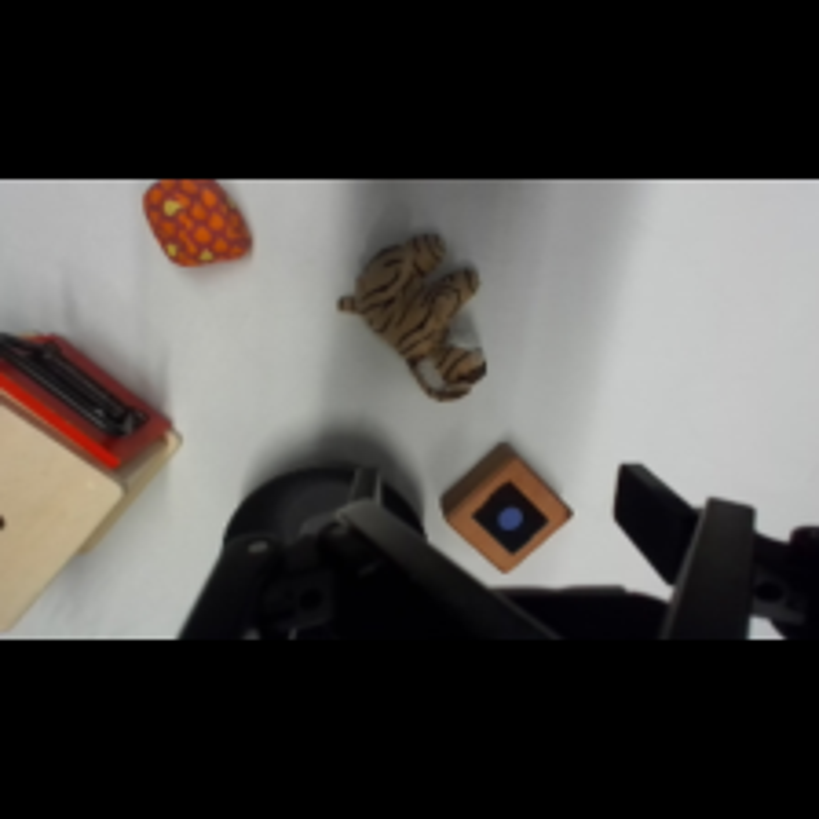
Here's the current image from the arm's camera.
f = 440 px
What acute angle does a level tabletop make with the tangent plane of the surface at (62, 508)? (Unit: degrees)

0 deg

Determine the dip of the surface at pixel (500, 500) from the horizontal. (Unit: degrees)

1 deg

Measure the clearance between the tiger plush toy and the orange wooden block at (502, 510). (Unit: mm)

77 millimetres

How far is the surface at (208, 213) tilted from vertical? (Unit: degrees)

64 deg

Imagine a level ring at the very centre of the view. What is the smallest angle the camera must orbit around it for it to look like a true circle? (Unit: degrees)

14 deg

